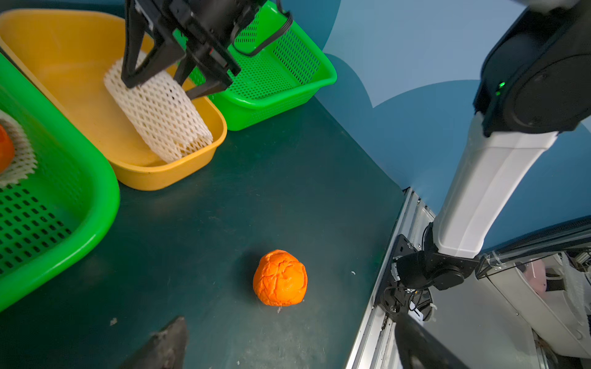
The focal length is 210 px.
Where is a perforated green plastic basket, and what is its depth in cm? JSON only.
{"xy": [280, 78], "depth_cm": 53.1}
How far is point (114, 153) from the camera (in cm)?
26.9
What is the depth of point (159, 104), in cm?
25.5
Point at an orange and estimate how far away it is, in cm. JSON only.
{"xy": [280, 282], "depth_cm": 25.1}
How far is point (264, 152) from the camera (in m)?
0.403
